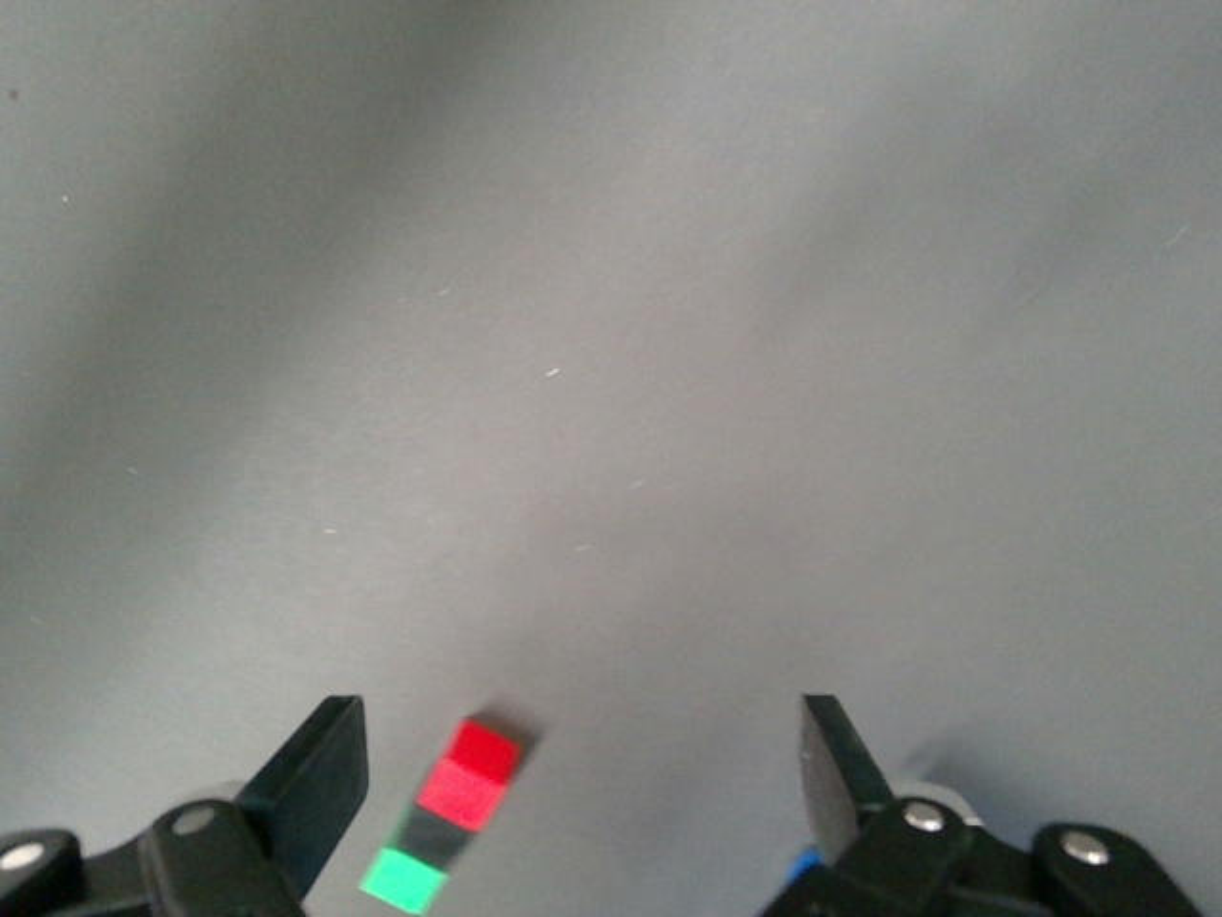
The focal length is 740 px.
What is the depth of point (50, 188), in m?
0.339
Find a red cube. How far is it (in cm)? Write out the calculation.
Position in the image: (464, 791)
Endpoints: (439, 759), (505, 794)
Apparent span = √((505 − 439)² + (794 − 759)²) = 75 px
True span ≈ 3.8 cm
Distance from the camera = focal length × true span / apparent span = 740 × 3.8 / 75 = 37.5 cm
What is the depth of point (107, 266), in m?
0.348
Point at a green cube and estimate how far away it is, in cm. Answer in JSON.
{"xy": [401, 879], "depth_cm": 39.6}
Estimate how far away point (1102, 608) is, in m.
0.371
